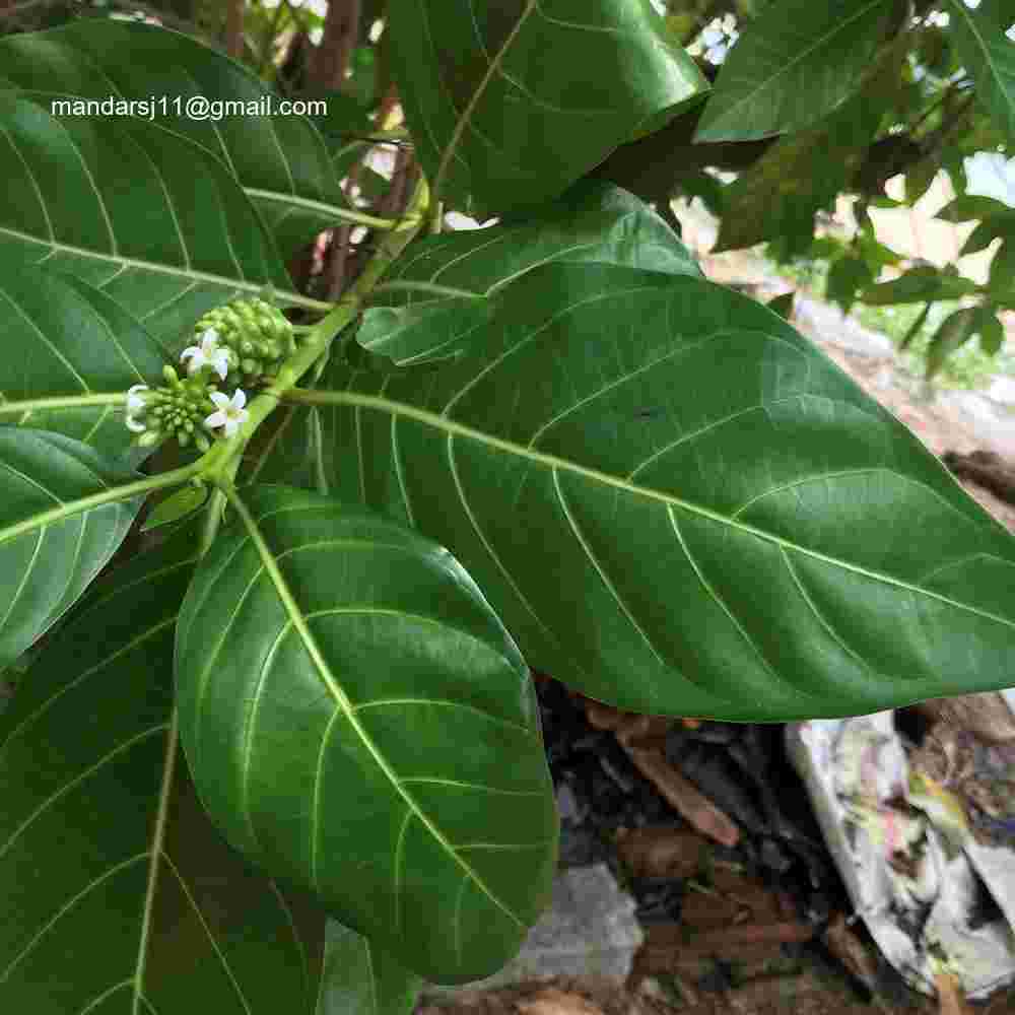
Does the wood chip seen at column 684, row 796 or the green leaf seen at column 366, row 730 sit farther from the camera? wood chip
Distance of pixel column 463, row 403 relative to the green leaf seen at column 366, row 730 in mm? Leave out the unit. 124
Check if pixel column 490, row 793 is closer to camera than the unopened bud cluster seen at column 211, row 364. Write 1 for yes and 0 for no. 1
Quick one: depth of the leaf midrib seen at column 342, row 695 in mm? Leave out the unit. 456
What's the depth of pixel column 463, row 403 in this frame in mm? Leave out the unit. 514
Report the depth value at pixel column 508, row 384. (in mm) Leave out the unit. 506
